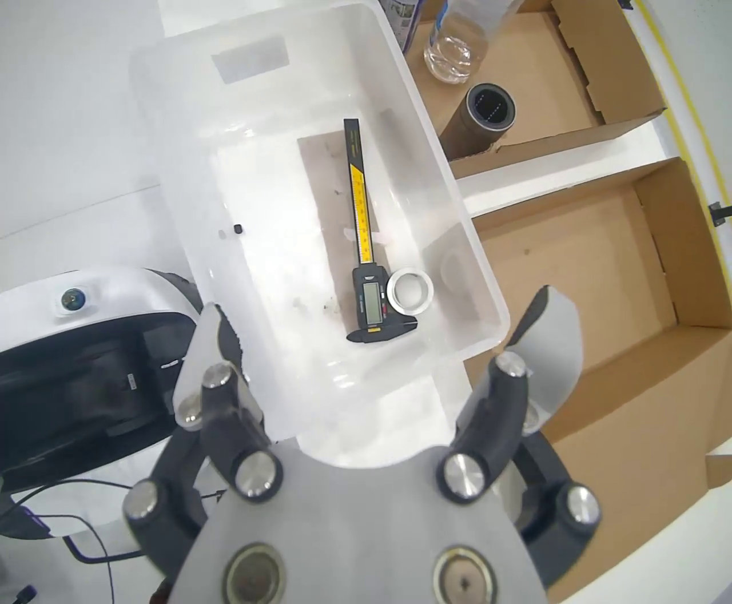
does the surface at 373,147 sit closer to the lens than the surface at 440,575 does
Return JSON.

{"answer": false}

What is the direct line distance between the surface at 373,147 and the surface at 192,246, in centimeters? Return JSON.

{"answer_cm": 21.3}

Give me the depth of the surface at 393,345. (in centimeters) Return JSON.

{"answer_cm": 28.6}

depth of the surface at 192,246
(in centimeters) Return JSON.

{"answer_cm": 17.9}

